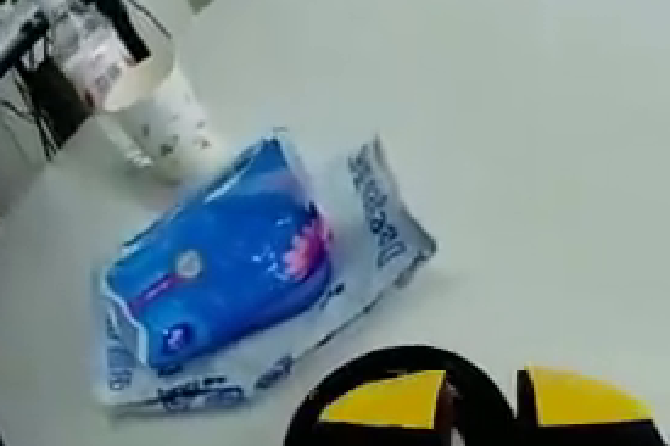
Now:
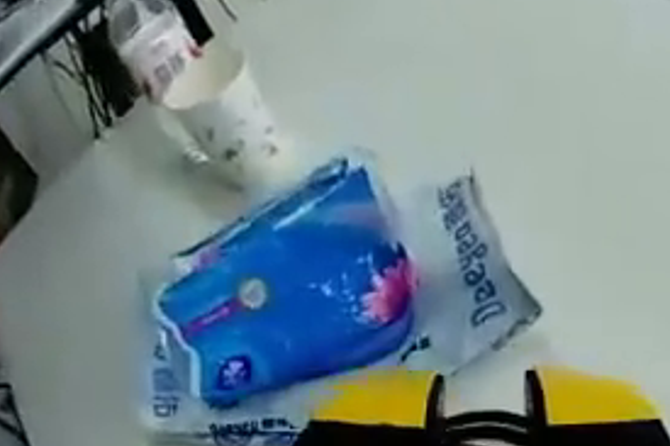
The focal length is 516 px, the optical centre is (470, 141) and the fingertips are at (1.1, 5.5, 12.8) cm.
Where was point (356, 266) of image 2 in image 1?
[277, 229]
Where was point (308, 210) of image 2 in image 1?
[232, 184]
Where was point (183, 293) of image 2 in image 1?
[127, 270]
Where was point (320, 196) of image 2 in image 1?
[243, 170]
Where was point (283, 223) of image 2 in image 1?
[212, 197]
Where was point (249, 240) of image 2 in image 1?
[184, 218]
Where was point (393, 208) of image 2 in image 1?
[305, 173]
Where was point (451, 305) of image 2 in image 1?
[361, 253]
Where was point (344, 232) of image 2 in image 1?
[264, 199]
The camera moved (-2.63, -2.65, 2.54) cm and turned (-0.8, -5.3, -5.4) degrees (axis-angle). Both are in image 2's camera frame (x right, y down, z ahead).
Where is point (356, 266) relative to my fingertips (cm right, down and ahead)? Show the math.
In image 1: (277, 229)
Lens distortion: small
With the camera's turn undone = (277, 229) rotated by (0.8, 5.3, 5.4) degrees = (323, 203)
Parallax in y = 203 - 266 = -63 px
Pixels from centre = 203 - 141 = 62 px
Depth = (focal length * move down - pixels from centre * move ahead) / parallax = (516 * (-2.65) - 62 * 2.54) / (-63) = (-1367.4 - 157.48) / (-63) = -1524.88 / (-63) = 24.2 cm
Right of the camera ≈ -5.5 cm
Down from the camera ≈ 6.1 cm
Offset = (right, down, depth) - fingertips = (-5.5, 6.1, 24.2) - (1.1, 5.5, 12.8) = (-6.6, 0.6, 11.4) cm
Between the fingers? no
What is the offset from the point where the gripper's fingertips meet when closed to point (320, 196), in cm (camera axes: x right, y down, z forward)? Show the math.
In image 1: (243, 170)
Lens distortion: significant, but it mostly cancels in the depth
With the camera's turn undone = (243, 170) rotated by (0.8, 5.3, 5.4) degrees = (297, 143)
Parallax in y = 143 - 196 = -53 px
Pixels from centre = 143 - 141 = 2 px
Depth = (focal length * move down - pixels from centre * move ahead) / parallax = (516 * (-2.65) - 2 * 2.54) / (-53) = (-1367.4 - 5.08) / (-53) = -1372.48 / (-53) = 25.9 cm
Right of the camera ≈ -7.8 cm
Down from the camera ≈ 2.8 cm
Offset = (right, down, depth) - fingertips = (-7.8, 2.8, 25.9) - (1.1, 5.5, 12.8) = (-8.9, -2.7, 13.1) cm
Between the fingers? no
